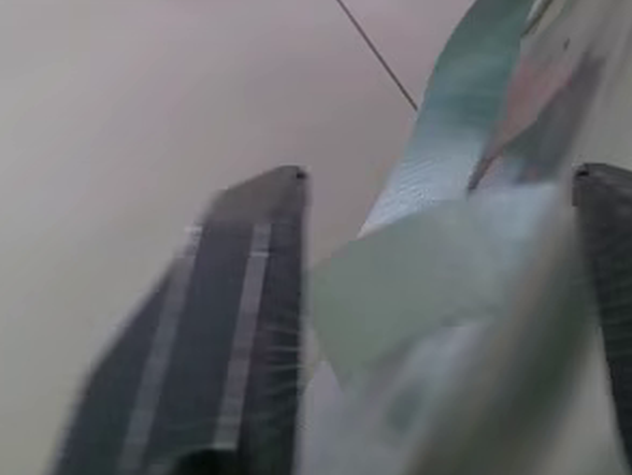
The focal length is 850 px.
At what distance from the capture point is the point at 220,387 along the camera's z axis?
64 mm

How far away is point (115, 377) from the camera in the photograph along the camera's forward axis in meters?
0.067

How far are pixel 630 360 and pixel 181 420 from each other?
0.042 m

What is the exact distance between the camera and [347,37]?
343 mm

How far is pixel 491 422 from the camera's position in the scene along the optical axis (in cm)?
9.3

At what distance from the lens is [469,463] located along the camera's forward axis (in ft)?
0.303

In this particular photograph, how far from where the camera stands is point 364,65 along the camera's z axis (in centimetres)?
33.6

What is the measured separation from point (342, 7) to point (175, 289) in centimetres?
30.2

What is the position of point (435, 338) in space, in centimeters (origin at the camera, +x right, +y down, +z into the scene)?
(1.4, 1.2, 10.0)

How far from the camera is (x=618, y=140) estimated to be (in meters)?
0.109

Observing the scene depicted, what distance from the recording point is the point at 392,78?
33.5 centimetres

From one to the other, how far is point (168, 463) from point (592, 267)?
0.049 m

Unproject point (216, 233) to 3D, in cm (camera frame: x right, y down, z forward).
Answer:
(-0.9, -0.1, 7.8)

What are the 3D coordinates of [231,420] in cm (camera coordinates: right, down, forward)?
(-0.6, 1.3, 6.2)

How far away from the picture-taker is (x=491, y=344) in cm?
9.6
